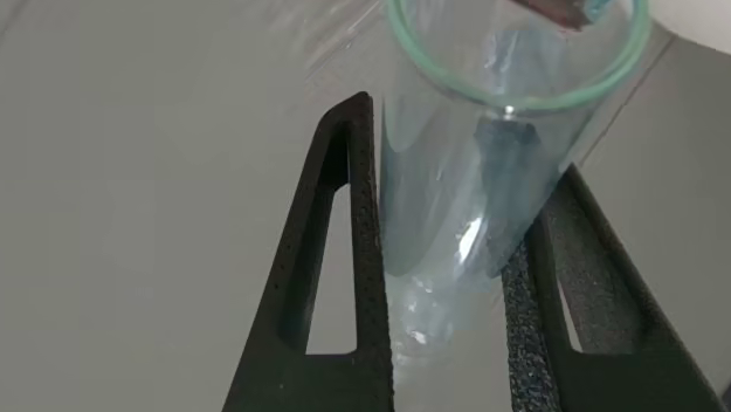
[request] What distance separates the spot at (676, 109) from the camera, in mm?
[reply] 646 mm
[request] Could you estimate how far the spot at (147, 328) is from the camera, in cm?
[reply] 52 cm
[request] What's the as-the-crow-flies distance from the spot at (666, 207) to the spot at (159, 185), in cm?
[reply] 47 cm
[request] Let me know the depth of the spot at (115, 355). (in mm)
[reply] 522 mm
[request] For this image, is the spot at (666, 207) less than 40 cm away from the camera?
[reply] no
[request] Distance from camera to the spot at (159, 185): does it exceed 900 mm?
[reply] no
